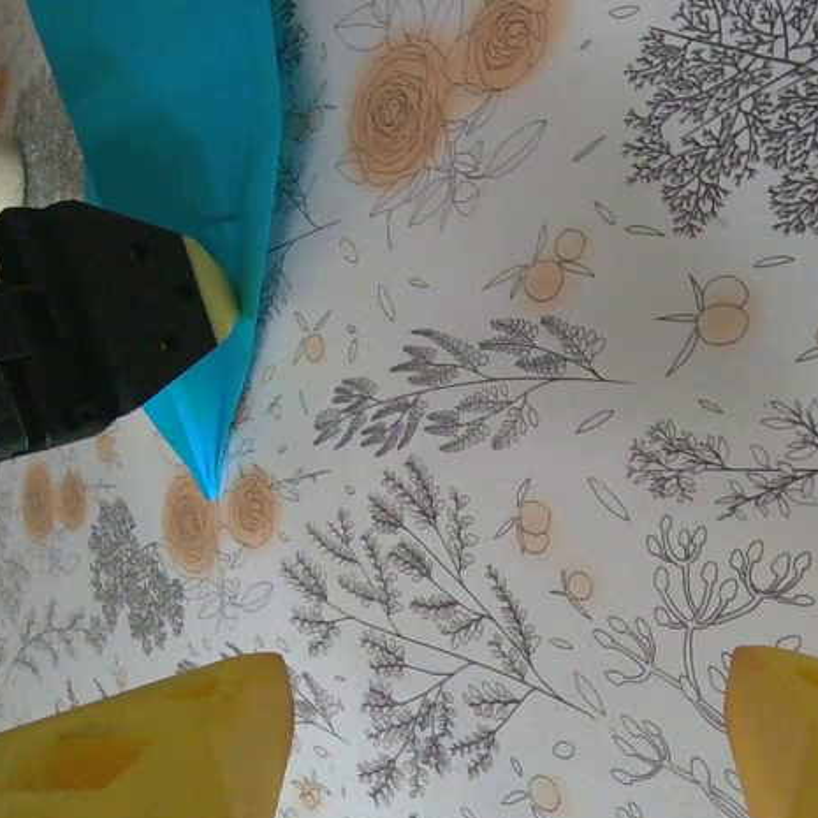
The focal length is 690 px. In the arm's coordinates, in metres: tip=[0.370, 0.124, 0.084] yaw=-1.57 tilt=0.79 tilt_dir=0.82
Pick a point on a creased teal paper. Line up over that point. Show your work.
Creased teal paper: at (169, 88)
Where the gripper would land: (699, 599)
Gap right in the picture ≈ -0.171 m
Gap up in the picture ≈ 0.163 m
Picture right, in the arm's axes = (cos(yaw), sin(yaw)) = (cos(-1.57), sin(-1.57)) = (0.001, -1.000)
Picture up, in the arm's axes = (-sin(yaw), cos(yaw)) = (1.000, 0.001)
Move = gap right × picture right + gap up × picture up = -0.171 × (0.001, -1.000) + 0.163 × (1.000, 0.001) = (0.163, 0.171) m
New position = tip + move = (0.370, 0.124) + (0.163, 0.171) = (0.533, 0.295) m
Length of the move = √(0.163² + 0.171²) = 0.236 m
Lined up already (within 0.02 m)? 0.236 ≥ 0.02, so no
